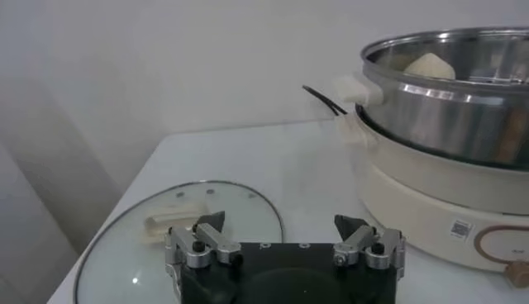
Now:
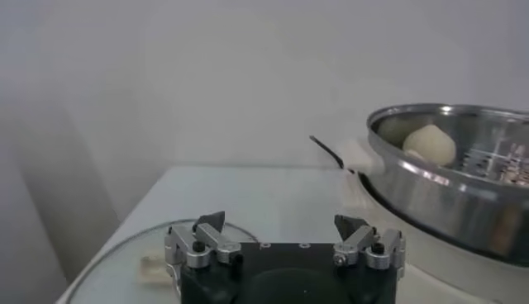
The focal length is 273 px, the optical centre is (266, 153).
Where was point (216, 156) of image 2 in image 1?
[209, 121]
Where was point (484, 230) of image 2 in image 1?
[491, 141]
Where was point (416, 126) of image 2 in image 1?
[413, 58]
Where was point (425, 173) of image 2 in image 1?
[427, 90]
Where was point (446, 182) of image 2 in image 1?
[450, 97]
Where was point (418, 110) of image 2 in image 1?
[414, 40]
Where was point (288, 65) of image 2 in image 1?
[273, 14]
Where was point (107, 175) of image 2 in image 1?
[102, 153]
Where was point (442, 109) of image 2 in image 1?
[439, 37]
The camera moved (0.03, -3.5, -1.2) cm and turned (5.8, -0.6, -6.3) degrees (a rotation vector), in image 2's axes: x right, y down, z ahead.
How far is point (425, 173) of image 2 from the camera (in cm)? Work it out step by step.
In image 1: (427, 90)
Lens distortion: small
Without the rotation = (427, 90) rotated by (-5.8, 0.6, 6.3) degrees = (433, 136)
Disparity in y = 136 - 173 = -37 px
Pixels from centre = 136 - 153 = -17 px
Depth = (focal length × move down - pixels from centre × move ahead) / disparity = (273 × (-3.5) - (-17) × (-1.2)) / (-37) = (-955.5 - 20.4) / (-37) = -975.9 / (-37) = 26.4 cm
